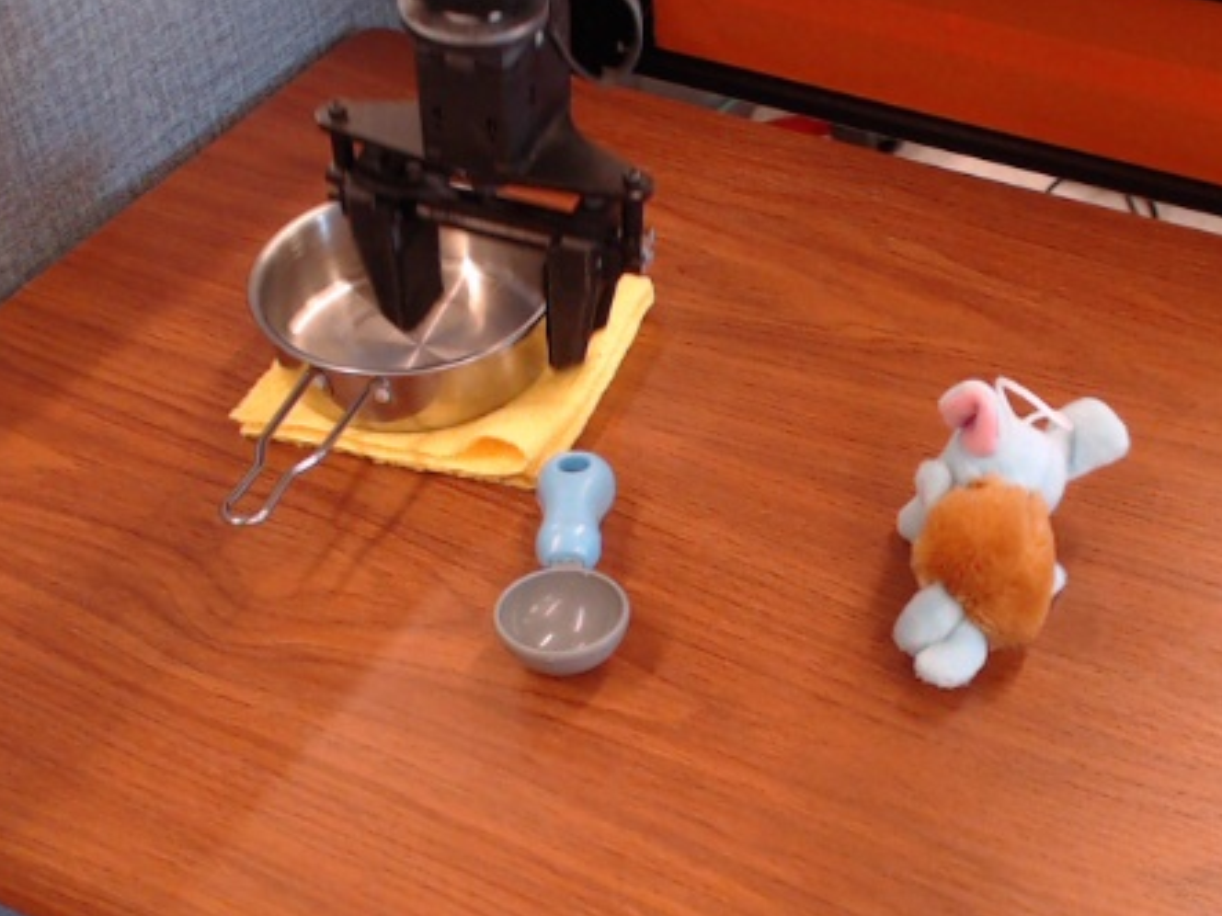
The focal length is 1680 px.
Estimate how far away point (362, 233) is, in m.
0.50
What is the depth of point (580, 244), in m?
0.48
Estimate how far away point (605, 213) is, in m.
0.48
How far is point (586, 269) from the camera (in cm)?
48.4
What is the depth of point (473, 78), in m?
0.45
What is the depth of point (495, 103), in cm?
45.7
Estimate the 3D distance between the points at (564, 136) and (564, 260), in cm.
3.7
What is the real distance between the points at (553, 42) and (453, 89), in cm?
3.5
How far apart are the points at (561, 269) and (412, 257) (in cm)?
5.9
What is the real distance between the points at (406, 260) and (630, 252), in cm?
7.5
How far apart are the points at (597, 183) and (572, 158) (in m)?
0.01
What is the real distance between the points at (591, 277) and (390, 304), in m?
0.07
